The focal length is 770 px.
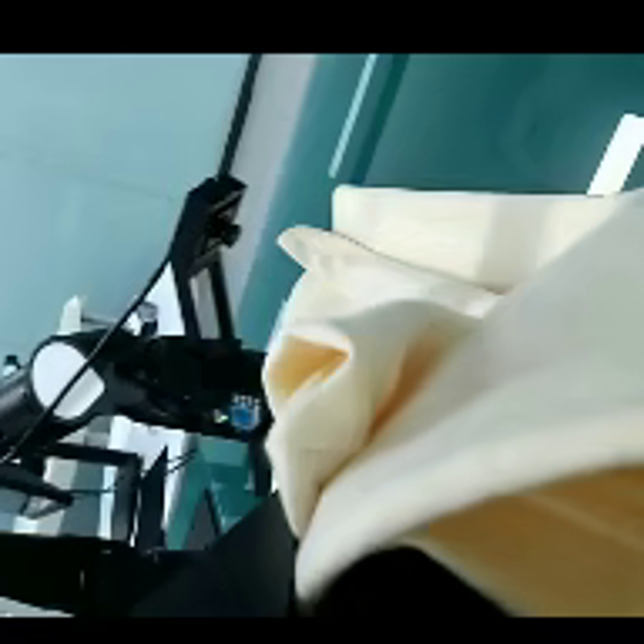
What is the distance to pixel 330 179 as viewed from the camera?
0.699m

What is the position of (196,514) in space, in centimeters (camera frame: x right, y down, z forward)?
(-15.5, 23.8, 92.7)

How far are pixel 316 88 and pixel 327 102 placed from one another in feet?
0.112

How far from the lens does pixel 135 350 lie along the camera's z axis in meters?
0.573

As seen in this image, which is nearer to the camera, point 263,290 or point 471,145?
point 471,145

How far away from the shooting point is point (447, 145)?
0.525 m

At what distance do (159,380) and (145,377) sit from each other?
0.011m

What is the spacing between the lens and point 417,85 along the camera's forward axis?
1.906ft

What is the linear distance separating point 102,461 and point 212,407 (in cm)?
116.9

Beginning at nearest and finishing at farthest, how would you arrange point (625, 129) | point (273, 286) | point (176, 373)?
point (625, 129) → point (176, 373) → point (273, 286)

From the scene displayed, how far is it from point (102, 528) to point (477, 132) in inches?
52.97

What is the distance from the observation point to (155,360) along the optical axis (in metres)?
0.566

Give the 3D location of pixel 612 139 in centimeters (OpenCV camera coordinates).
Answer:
(14.0, -8.8, 39.0)

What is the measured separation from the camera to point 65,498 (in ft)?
4.228

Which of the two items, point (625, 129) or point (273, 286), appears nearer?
point (625, 129)

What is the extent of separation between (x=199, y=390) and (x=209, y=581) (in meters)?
0.454

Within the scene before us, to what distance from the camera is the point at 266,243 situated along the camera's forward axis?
82.9 cm

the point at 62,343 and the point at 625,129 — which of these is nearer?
the point at 625,129

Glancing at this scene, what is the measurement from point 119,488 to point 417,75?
1.170 m

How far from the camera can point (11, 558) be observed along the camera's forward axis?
2.223ft

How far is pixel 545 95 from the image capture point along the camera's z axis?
1.449ft

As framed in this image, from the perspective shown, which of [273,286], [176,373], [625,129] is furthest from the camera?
[273,286]

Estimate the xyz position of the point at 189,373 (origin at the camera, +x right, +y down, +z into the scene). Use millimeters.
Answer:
(-98, 38, 562)
